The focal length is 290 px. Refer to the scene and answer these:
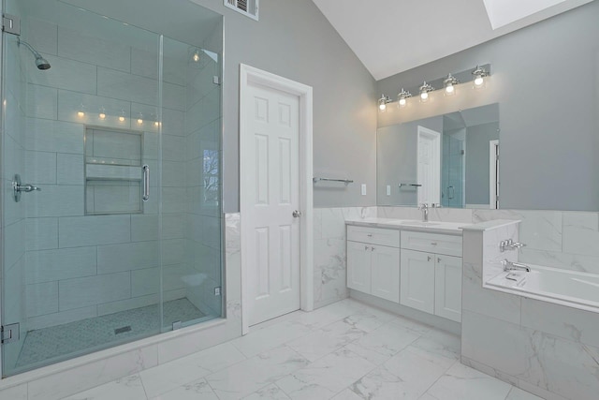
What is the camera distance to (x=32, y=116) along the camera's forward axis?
2.14 metres

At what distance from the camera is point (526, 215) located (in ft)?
7.85

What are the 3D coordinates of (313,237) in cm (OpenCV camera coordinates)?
(13, 37, 284)

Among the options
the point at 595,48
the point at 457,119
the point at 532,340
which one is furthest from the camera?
the point at 457,119

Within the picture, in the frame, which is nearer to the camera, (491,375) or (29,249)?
(491,375)

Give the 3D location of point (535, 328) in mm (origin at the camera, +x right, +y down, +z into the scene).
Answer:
(1334, 724, 1623)

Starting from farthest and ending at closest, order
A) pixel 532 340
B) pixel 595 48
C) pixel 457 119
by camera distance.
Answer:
1. pixel 457 119
2. pixel 595 48
3. pixel 532 340

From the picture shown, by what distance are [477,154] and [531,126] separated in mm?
444

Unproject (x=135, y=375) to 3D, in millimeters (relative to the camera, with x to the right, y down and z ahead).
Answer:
(-1040, 1108, 1820)

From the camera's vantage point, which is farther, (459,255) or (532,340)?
(459,255)

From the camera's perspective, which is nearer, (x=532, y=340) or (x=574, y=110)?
(x=532, y=340)

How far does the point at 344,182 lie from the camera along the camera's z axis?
3.12m

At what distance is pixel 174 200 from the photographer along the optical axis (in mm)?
2469

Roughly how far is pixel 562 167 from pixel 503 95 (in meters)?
0.78

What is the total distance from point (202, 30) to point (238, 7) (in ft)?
1.23

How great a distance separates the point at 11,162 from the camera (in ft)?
5.72

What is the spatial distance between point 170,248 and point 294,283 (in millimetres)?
1180

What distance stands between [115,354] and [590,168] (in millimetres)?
3480

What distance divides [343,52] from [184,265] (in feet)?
8.89

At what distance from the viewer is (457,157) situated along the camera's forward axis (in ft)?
9.48

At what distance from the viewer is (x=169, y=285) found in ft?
7.84

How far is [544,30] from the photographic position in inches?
90.6

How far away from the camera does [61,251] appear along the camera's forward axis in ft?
7.68
